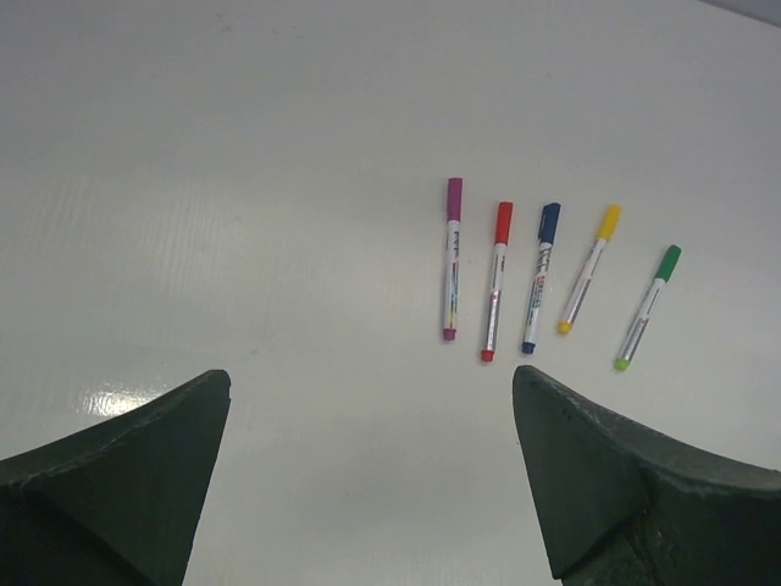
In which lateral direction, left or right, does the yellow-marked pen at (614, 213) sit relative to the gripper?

Right.

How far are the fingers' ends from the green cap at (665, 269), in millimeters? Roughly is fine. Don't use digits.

Four hundred two millimetres.

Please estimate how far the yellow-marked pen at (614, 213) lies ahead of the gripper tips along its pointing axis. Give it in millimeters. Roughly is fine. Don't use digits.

Two hundred seventy-four millimetres.

